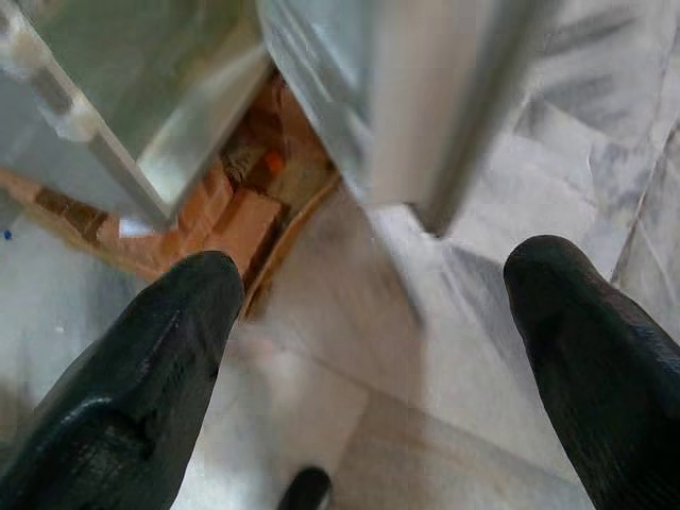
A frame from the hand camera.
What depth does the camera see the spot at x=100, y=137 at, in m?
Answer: Depth: 0.422m.
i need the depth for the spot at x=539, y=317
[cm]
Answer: Roughly 8.5cm from the viewpoint.
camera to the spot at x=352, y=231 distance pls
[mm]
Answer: I'd say 847mm.
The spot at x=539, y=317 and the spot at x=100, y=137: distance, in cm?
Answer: About 45.2cm, straight-line.
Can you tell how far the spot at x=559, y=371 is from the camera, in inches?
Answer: I'd say 3.1in.
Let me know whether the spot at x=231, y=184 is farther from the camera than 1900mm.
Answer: no
